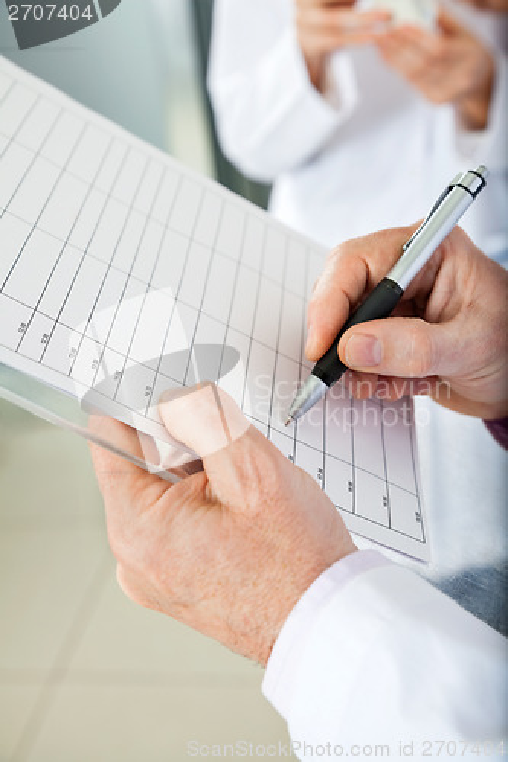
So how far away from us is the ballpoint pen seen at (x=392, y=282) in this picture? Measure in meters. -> 0.430
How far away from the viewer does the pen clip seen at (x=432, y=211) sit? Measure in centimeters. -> 43.4
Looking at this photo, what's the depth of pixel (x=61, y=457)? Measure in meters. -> 0.404
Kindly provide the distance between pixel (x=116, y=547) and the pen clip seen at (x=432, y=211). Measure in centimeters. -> 18.8
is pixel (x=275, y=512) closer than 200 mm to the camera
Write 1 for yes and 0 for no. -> 0
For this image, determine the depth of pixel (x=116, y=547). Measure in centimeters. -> 39.9
